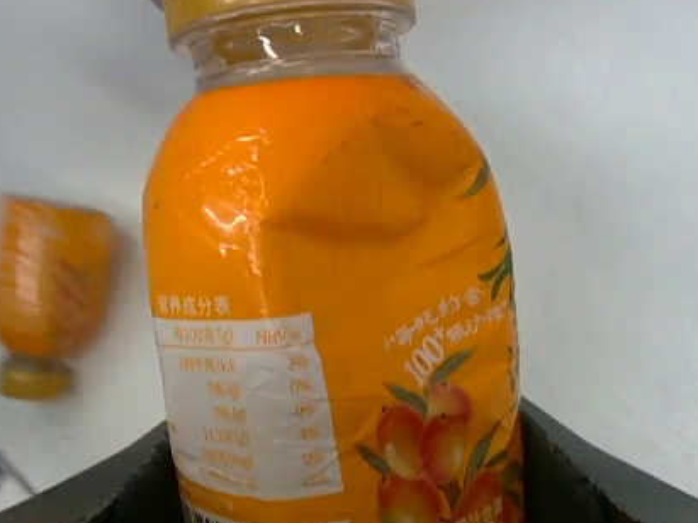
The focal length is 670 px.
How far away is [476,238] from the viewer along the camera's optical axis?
0.097m

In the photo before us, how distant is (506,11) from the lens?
0.392 meters

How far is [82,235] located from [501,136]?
241 mm

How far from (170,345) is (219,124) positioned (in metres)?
0.031

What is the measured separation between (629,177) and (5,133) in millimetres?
450

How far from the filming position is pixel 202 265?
0.089 metres

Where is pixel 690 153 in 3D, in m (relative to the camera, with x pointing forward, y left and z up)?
(0.323, -0.166, 0.052)

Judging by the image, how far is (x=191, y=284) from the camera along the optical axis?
9.0 cm

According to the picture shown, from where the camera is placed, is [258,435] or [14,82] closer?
[258,435]

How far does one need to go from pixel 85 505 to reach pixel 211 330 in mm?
27

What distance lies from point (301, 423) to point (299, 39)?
53 millimetres

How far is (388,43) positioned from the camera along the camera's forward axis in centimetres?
10.3

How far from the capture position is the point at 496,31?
390mm

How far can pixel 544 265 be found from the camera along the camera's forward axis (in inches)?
13.01

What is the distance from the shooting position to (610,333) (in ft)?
1.007

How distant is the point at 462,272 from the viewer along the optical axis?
9.5cm

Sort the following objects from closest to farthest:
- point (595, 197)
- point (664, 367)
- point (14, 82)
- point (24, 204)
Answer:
point (664, 367) → point (595, 197) → point (24, 204) → point (14, 82)

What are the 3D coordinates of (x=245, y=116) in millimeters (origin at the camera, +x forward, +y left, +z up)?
(92, 14, 19)

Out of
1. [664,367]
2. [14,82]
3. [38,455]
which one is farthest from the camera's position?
[14,82]

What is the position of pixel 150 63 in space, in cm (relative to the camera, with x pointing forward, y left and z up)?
(49.1, 14.1, 14.0)

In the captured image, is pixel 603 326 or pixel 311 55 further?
pixel 603 326

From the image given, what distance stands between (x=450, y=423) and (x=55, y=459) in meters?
0.376

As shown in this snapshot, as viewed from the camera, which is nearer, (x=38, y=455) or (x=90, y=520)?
(x=90, y=520)
